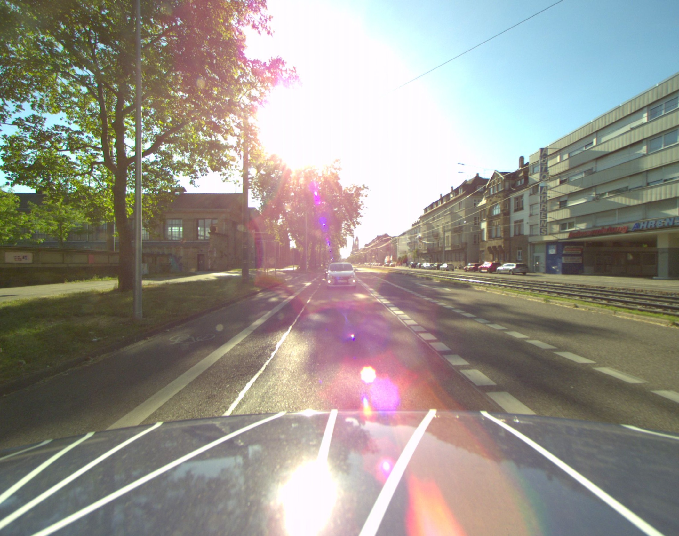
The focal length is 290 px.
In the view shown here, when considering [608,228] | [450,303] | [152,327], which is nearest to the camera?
[152,327]

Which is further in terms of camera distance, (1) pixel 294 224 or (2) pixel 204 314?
(1) pixel 294 224

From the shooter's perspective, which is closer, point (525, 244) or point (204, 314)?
point (204, 314)

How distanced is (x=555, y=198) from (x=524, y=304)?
33608mm

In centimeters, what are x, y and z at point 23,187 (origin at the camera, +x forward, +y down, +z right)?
(1299, -366, -1445)

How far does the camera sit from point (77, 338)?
555cm

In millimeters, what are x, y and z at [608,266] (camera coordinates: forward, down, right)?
(35100, -234, 31750)

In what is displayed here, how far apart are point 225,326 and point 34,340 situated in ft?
11.7

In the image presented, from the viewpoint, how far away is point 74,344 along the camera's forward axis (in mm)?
5228

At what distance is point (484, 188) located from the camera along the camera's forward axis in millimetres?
60670

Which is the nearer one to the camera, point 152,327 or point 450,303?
point 152,327

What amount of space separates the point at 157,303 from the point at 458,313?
31.9 feet

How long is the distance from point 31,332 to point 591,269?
150 feet

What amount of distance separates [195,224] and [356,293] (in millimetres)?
31039

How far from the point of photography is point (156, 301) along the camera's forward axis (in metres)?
10.1

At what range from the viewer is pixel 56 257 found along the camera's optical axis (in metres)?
14.6

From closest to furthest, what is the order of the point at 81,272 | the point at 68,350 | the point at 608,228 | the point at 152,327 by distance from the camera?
the point at 68,350 → the point at 152,327 → the point at 81,272 → the point at 608,228

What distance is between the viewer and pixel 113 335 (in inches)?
238

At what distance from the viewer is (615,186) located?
28.1 m

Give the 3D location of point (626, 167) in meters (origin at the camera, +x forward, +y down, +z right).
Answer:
(26.82, -9.16, 25.96)

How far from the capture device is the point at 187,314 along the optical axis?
8314 millimetres

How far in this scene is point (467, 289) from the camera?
15.4 m

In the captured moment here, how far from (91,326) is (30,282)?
1089 centimetres
